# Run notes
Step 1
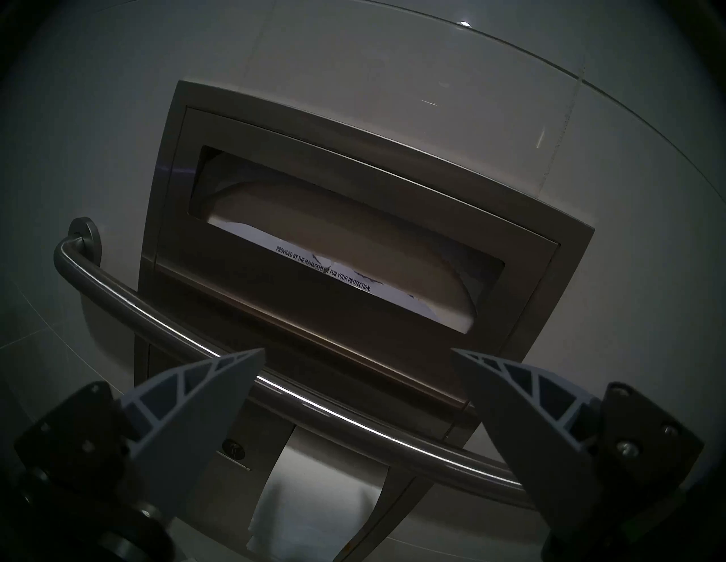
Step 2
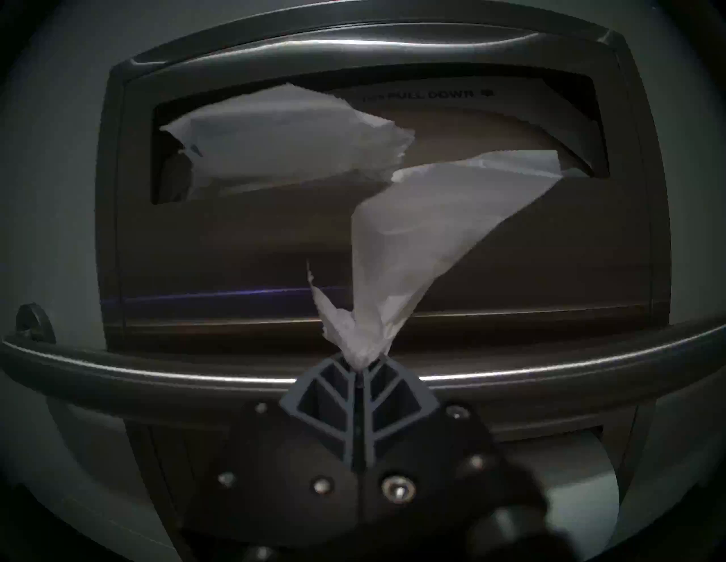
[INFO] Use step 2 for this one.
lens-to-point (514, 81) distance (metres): 0.181
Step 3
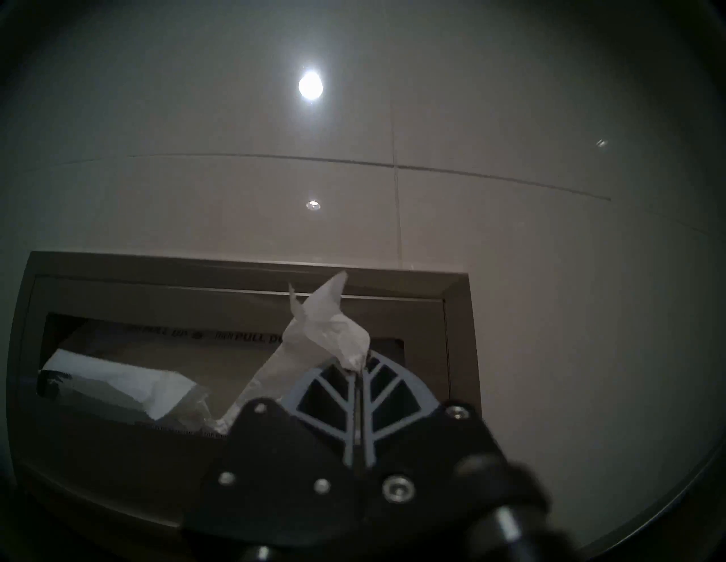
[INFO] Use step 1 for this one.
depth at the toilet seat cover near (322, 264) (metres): 0.286
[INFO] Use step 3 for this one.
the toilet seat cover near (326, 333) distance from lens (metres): 0.124
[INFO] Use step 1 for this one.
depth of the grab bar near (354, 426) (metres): 0.233
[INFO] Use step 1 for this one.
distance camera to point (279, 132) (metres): 0.249
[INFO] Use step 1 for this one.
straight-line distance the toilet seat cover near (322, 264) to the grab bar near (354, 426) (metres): 0.157
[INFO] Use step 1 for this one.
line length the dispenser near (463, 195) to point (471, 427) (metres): 0.244
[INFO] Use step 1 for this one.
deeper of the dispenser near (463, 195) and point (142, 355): point (142, 355)
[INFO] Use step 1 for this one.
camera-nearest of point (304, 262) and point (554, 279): point (554, 279)
